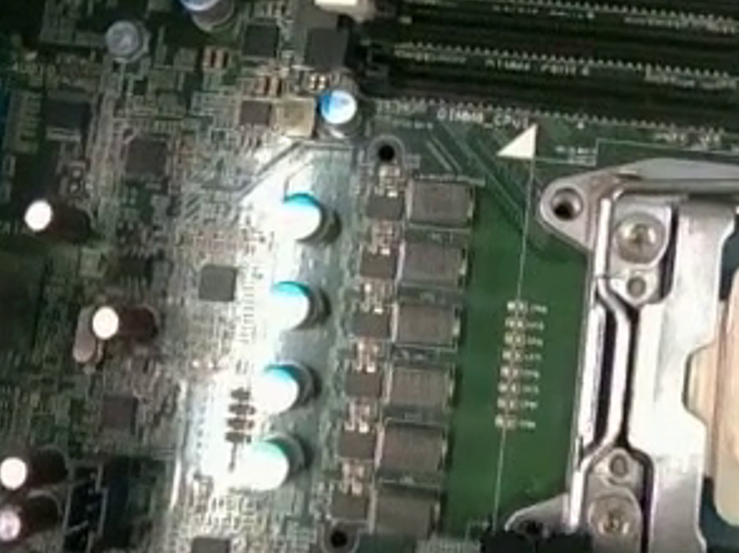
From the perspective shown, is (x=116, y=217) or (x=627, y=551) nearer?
(x=627, y=551)

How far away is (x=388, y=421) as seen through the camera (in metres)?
0.167

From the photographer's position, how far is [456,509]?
6.68 inches

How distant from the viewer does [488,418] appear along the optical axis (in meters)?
0.170

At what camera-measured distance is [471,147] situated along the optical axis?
173 millimetres

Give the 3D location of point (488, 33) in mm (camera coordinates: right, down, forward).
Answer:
(21, -43, 172)

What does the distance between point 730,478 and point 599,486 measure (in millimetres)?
21

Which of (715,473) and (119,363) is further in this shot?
(119,363)

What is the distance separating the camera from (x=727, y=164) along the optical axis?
0.165 m

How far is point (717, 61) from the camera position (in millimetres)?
166

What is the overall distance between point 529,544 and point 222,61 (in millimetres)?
97

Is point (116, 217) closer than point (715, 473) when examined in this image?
No

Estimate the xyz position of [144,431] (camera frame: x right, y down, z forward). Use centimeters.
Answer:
(-3.8, 2.6, 17.8)

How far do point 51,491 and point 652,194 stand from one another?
0.112m

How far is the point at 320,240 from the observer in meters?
0.175

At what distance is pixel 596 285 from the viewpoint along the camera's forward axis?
0.165 meters

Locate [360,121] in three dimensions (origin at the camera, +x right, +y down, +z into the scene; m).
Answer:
(-0.001, -0.027, 0.176)

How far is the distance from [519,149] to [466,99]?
1.3 centimetres

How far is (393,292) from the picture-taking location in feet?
0.564

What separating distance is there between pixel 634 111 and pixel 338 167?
2.07 inches

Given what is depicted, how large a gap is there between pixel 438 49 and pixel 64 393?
0.290ft
